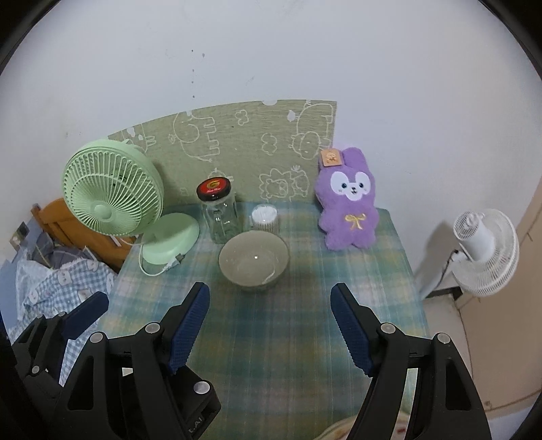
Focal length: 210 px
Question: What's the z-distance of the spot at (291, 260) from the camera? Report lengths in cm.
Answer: approximately 43.5 cm

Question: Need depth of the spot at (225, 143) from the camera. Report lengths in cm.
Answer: approximately 44.4 cm

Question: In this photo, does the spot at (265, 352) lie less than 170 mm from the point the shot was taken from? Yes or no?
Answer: no

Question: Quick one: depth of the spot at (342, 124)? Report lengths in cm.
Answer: approximately 39.1 cm

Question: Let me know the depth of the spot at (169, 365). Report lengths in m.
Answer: approximately 0.061 m

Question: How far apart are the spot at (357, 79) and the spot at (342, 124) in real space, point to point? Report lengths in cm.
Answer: approximately 11.2 cm

